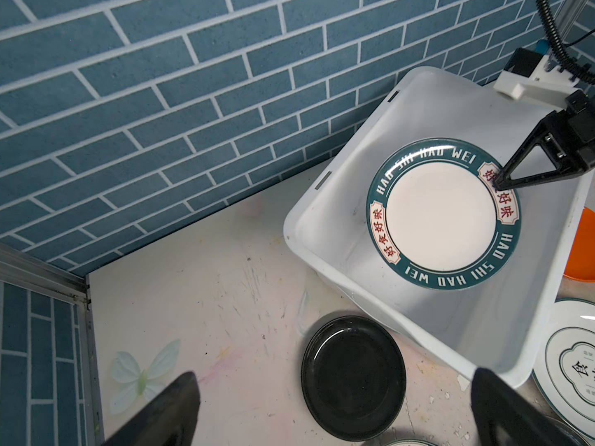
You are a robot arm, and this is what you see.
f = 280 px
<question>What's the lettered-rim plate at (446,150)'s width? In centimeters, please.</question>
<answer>16.1</answer>
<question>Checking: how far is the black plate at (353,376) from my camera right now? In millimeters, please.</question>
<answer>404</answer>
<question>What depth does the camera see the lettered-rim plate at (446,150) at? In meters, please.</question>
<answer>0.353</answer>
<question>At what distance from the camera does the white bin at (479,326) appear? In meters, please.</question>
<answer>0.409</answer>
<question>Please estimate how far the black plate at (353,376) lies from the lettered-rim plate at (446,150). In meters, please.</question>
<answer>0.321</answer>
